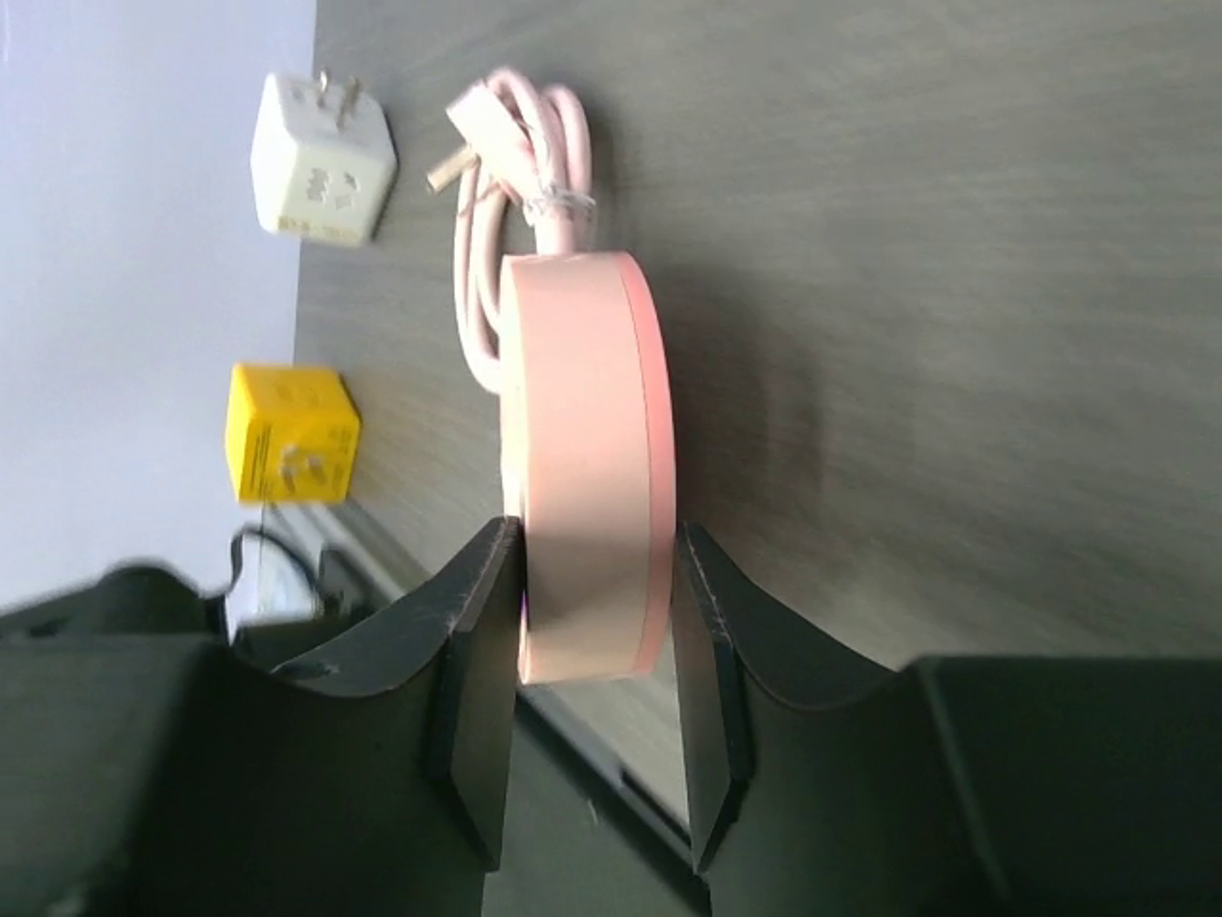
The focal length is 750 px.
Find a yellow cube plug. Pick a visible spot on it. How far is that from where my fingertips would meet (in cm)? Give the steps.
Where the fingertips would meet: pixel (599, 548), depth ≈ 14.9 cm
Yellow cube plug: pixel (291, 457), depth ≈ 41.0 cm
Forward = object depth − fingertip depth = 41.0 − 14.9 = 26.1 cm
Right of the fingertips ≈ -17.5 cm
Down from the fingertips ≈ -1.8 cm
Straight-line distance = √(forward² + right² + down²) = √(26.1² + (-17.5)² + (-1.8)²) = 31.5 cm
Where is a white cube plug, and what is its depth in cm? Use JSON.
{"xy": [321, 157], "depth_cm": 35.5}
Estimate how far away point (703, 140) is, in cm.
19.0
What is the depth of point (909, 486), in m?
0.141
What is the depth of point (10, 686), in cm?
3.3
